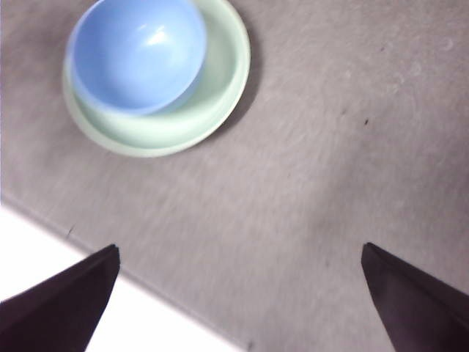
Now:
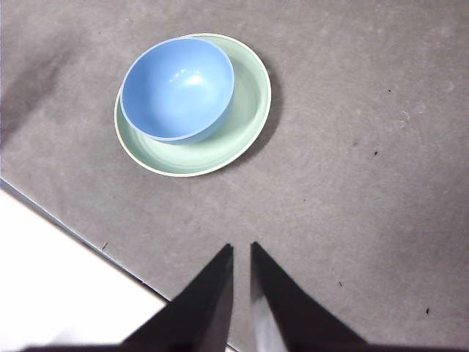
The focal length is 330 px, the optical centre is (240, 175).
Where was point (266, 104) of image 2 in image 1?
[244, 66]
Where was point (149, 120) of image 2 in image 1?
[109, 87]
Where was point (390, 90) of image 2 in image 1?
[383, 48]
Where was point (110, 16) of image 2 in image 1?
out of view
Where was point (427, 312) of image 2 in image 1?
hidden
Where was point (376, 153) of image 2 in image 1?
[366, 122]
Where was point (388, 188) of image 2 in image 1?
[378, 161]
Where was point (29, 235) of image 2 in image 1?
out of view
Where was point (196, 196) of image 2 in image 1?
[169, 174]
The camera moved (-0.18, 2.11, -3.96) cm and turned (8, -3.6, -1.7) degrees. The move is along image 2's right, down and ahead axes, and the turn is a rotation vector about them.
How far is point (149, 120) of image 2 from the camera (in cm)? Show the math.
In image 1: (109, 87)
Lens distortion: small
Without the rotation = (109, 87) rotated by (-8, 3.6, 1.7) degrees = (137, 133)
Shift in y = 133 - 120 = 13 px
Pixels from centre = 133 - 175 = -42 px
Depth = (focal length * move down - pixels from centre * move ahead) / shift = (330 * 2.11 - (-42) * (-3.96)) / 13 = (696.3 - 166.32) / 13 = 529.98 / 13 = 40.8 cm
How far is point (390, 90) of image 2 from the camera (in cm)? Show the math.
In image 1: (383, 48)
Lens distortion: small
Without the rotation = (383, 48) rotated by (-8, 3.6, 1.7) degrees = (405, 100)
Shift in x = 405 - 390 = 15 px
Pixels from centre = 405 - 240 = 165 px
Depth = (focal length * move right - pixels from centre * move ahead) / shift = (330 * (-0.18) - 165 * (-3.96)) / 15 = (-59.4 - (-653.4)) / 15 = 594 / 15 = 39.6 cm
